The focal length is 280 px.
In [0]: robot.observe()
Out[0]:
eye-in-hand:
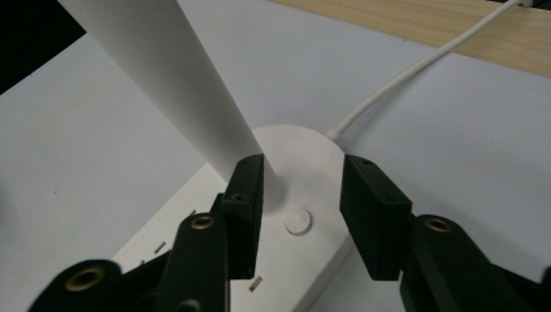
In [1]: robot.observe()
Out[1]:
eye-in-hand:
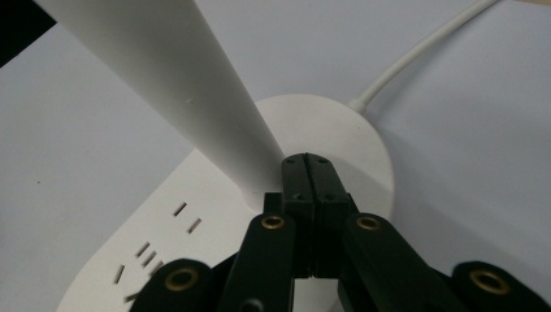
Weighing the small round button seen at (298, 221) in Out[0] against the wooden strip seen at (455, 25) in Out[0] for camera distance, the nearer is the small round button.
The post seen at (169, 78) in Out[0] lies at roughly 0.08 m from the camera.
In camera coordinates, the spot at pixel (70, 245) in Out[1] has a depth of 0.19 m.
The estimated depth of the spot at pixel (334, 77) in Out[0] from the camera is 0.23 m.
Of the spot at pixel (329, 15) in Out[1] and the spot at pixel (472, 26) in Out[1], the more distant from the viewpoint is the spot at pixel (329, 15) in Out[1].
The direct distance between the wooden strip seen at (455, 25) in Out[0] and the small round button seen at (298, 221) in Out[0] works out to 0.21 m.
